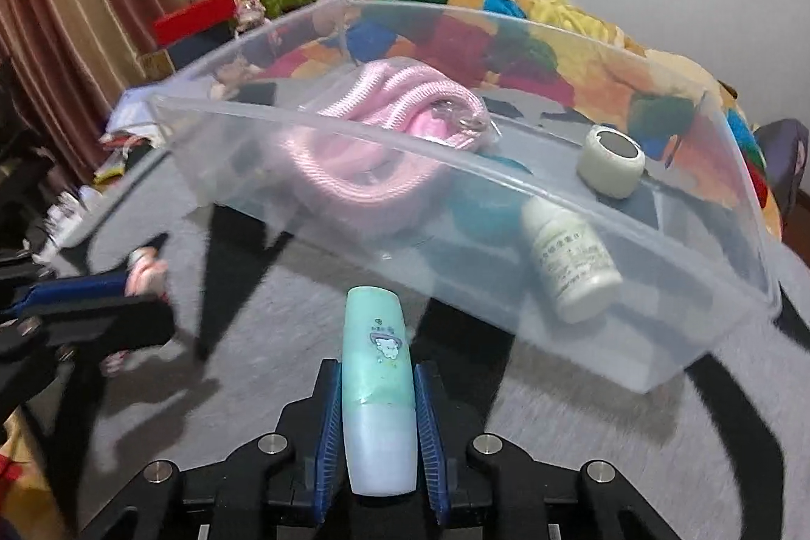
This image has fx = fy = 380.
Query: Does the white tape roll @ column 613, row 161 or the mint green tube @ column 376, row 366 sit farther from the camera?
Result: The white tape roll
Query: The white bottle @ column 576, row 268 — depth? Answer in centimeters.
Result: ~9.3cm
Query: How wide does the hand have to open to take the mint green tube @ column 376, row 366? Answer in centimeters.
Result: ~2.1cm
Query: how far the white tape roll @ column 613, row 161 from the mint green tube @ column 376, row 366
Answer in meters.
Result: ~0.161m
